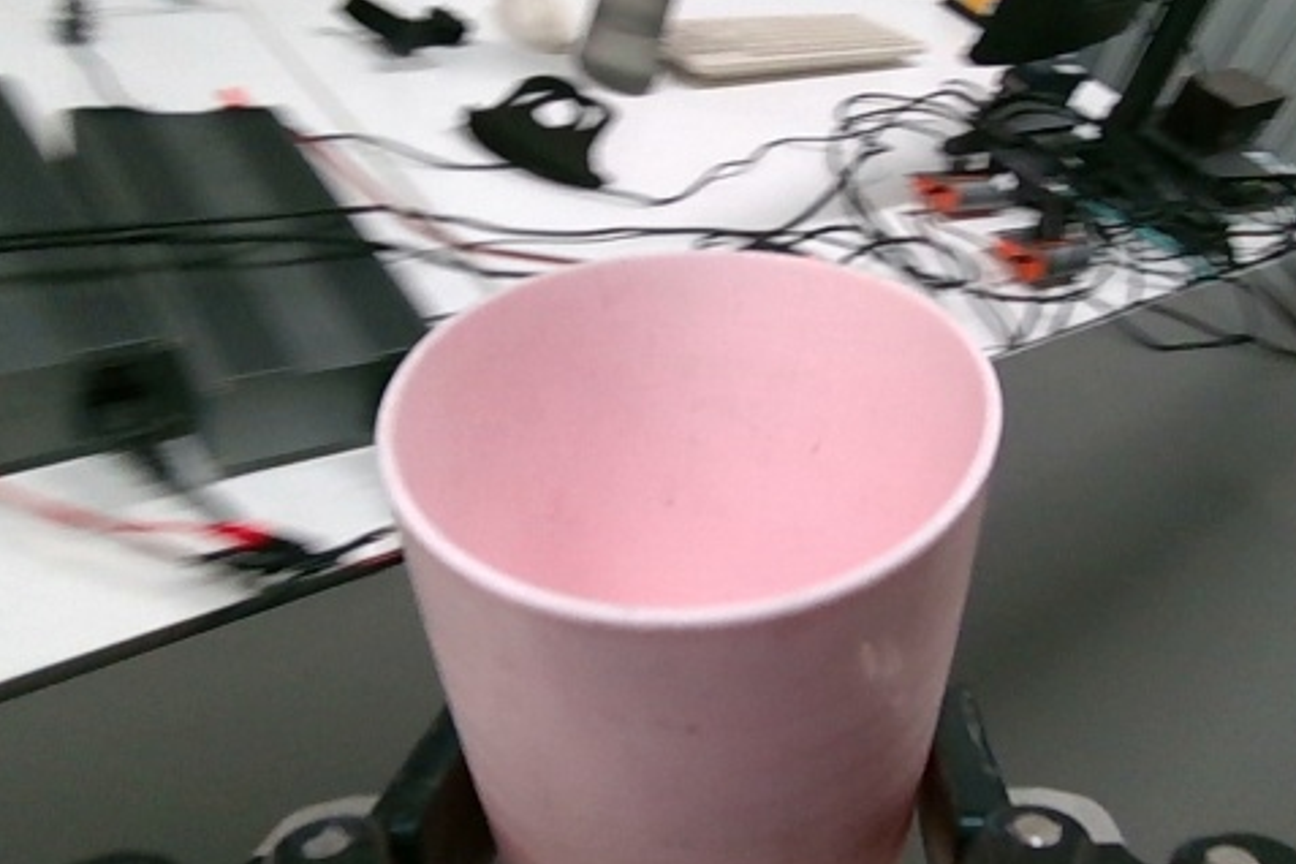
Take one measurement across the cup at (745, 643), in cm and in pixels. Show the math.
Actual size ≈ 5.7 cm
Edges: (411, 574), (943, 684)
Size in pixels = √((943 − 411)² + (684 − 574)²) = 543 px
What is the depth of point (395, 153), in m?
0.764
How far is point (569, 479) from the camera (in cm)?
14.8
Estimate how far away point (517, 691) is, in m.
0.098
